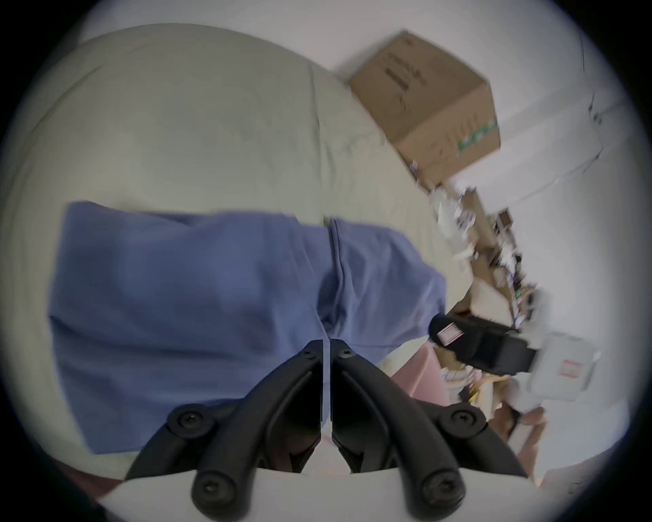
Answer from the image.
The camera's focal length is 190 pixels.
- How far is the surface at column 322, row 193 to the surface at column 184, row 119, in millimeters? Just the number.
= 198
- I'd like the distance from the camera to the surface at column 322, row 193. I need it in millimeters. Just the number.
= 240
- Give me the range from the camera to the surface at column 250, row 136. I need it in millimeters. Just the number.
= 192
